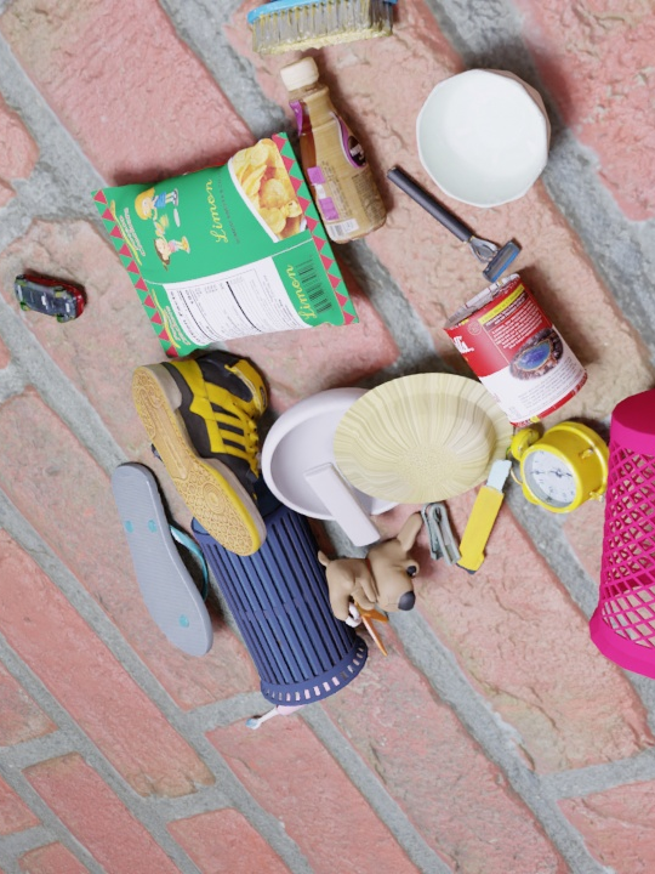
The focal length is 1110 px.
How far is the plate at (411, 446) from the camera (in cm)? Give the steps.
Edge pixels: (333, 438), (509, 438)
True size across the line of sight ≈ 17.8 cm
Size in the image = 509 - 333 = 176 px
Distance from the camera = focal length * true size / size in the image = 1110 * 17.8 / 176 = 112.3 cm
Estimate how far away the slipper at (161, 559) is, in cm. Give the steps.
Edge pixels: (138, 462), (196, 656)
True size across the line of sight ≈ 26.3 cm
Size in the image = sqrt((196 - 138)^2 + (656 - 462)^2) = 202 px
Distance from the camera = focal length * true size / size in the image = 1110 * 26.3 / 202 = 144.5 cm
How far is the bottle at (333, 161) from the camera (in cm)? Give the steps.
Edge pixels: (298, 60), (364, 236)
True size across the line of sight ≈ 17.5 cm
Size in the image = sqrt((364 - 298)^2 + (236 - 60)^2) = 188 px
Distance from the camera = focal length * true size / size in the image = 1110 * 17.5 / 188 = 103.3 cm
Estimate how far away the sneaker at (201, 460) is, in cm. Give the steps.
Edge pixels: (193, 351), (251, 555)
True size across the line of sight ≈ 23.1 cm
Size in the image = sqrt((251 - 193)^2 + (555 - 351)^2) = 212 px
Distance from the camera = focal length * true size / size in the image = 1110 * 23.1 / 212 = 120.9 cm
